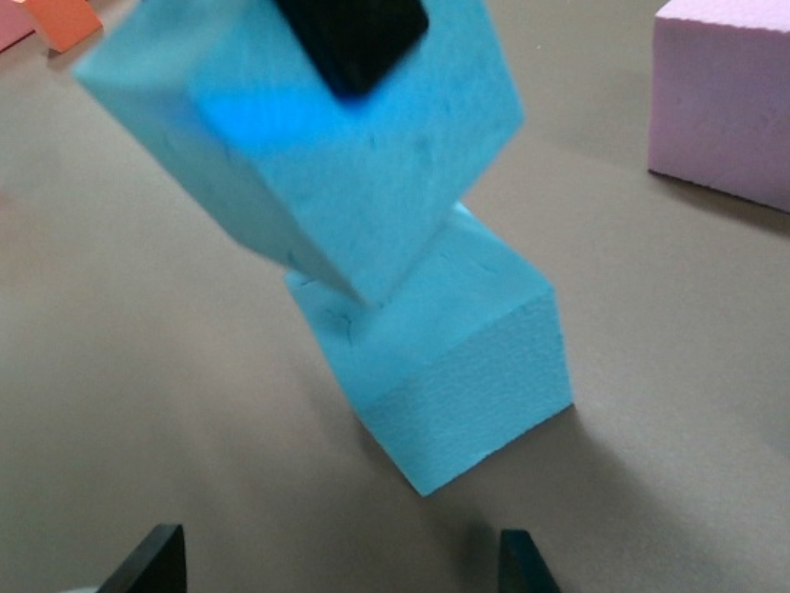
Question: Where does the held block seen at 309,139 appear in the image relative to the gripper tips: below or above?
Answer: above

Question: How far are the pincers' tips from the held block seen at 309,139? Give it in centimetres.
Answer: 11.6 cm

